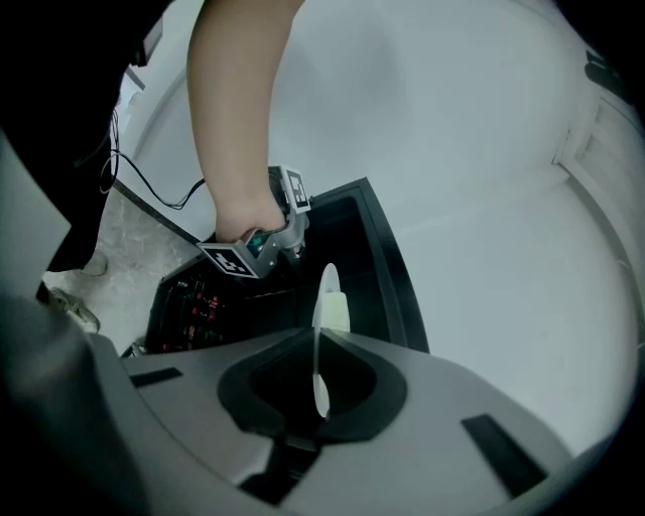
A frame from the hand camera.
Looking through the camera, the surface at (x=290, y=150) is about 47.2 cm away.
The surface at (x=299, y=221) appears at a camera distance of 19.2 cm.
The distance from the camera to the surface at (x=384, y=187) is 59.5 cm.
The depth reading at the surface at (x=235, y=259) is 14.7 cm.
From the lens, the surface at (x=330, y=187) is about 59.8 cm away.
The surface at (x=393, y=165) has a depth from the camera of 51.3 cm.
